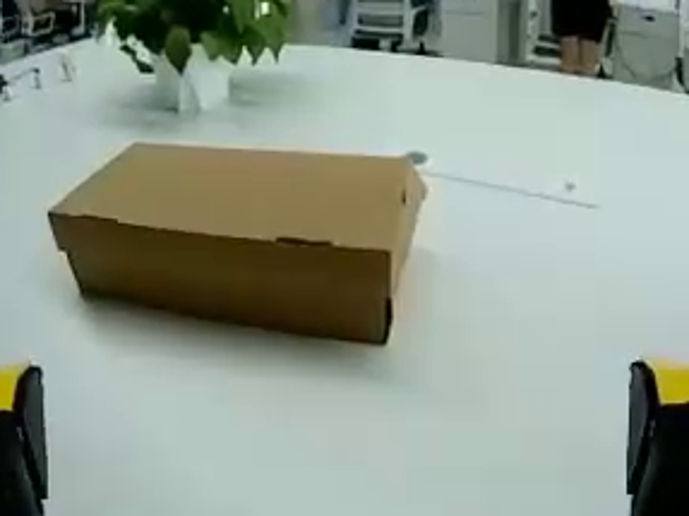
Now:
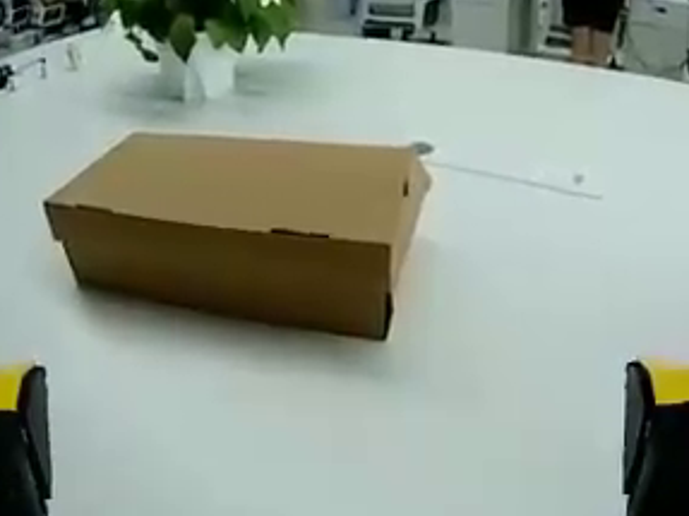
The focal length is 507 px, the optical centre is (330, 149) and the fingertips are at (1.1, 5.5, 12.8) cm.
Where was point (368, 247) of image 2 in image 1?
[369, 254]
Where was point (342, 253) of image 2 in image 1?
[342, 260]
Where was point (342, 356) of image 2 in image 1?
[343, 361]
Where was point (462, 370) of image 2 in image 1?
[461, 374]
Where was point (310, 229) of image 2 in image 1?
[313, 237]
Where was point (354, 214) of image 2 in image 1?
[353, 222]
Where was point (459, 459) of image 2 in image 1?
[461, 460]
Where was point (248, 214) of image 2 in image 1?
[248, 223]
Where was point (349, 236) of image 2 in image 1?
[350, 243]
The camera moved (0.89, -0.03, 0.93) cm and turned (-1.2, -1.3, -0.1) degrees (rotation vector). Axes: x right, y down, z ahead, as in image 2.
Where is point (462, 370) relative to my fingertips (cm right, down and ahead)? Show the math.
Match in image 1: (461, 374)
Lens distortion: noticeable, but triangulation still works here
With the camera's turn undone = (461, 374) rotated by (1.2, 1.3, 0.1) degrees = (472, 363)
Disparity in x = 472 - 462 = 10 px
Pixels from centre = 472 - 330 = 142 px
Depth = (focal length * move right - pixels from centre * move ahead) / disparity = (507 * 0.89 - 142 * 0.93) / 10 = (451.23 - 132.06) / 10 = 319.17 / 10 = 31.9 cm
Right of the camera: about 9.1 cm
Down from the camera: about 15.3 cm
From the fingertips = (right, down, depth) - fingertips = (9.1, 15.3, 31.9) - (1.1, 5.5, 12.8) = (8.0, 9.8, 19.1) cm
Between the fingers? no
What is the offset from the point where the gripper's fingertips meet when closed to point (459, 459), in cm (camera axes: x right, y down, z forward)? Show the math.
Match in image 1: (461, 460)
Lens distortion: too large to triangulate
Depth by eye: about 25.5 cm
Right of the camera: about 7.7 cm
Down from the camera: about 18.6 cm
From the fingertips = (right, down, depth) - fingertips = (7.7, 18.6, 25.5) - (1.1, 5.5, 12.8) = (6.6, 13.1, 12.7) cm
Between the fingers? no
